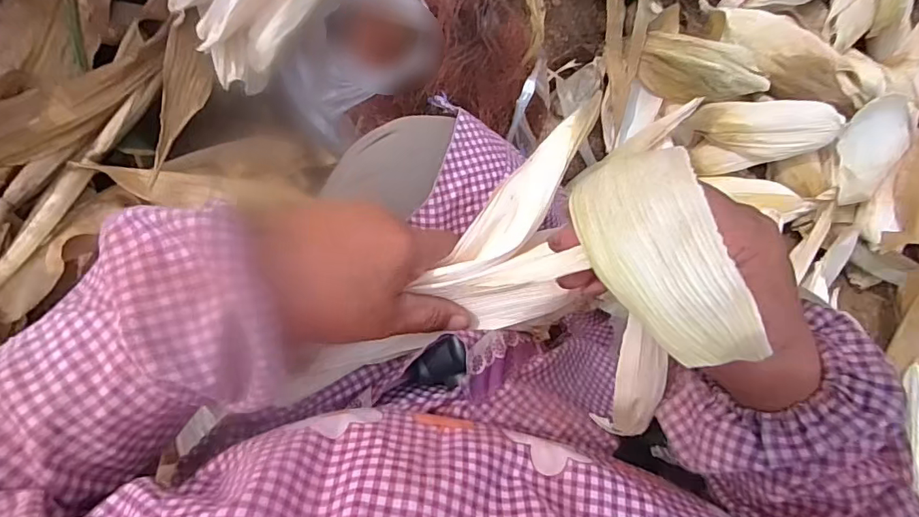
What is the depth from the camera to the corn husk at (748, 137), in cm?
78.3
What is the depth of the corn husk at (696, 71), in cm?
77.5
